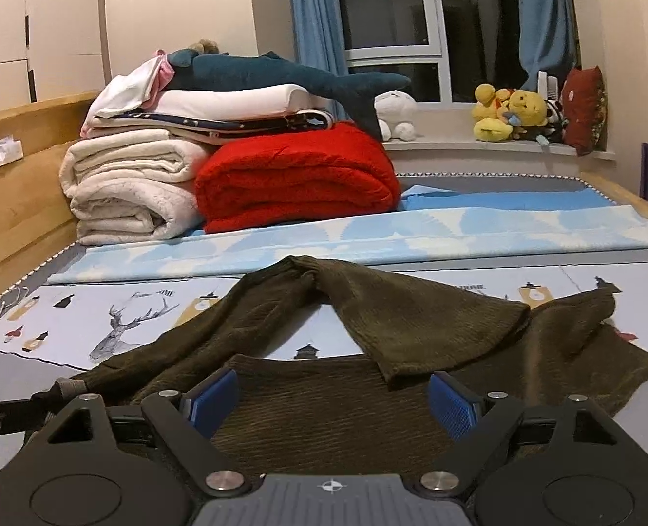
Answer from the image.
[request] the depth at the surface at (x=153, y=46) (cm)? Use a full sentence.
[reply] Measured from the camera, the surface at (x=153, y=46) is 129.1 centimeters away.
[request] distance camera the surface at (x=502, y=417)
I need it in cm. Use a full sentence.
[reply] The surface at (x=502, y=417) has a depth from the camera of 7.5 centimeters.
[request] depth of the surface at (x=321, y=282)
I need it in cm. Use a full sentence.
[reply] The depth of the surface at (x=321, y=282) is 60.3 centimeters.
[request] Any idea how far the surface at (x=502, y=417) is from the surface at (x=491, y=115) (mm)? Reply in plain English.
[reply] Straight-line distance, the surface at (x=502, y=417) to the surface at (x=491, y=115): 1528 millimeters.
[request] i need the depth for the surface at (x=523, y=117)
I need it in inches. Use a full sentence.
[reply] From the lens, the surface at (x=523, y=117) is about 48.2 inches away.
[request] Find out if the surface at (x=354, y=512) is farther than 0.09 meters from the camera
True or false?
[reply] false
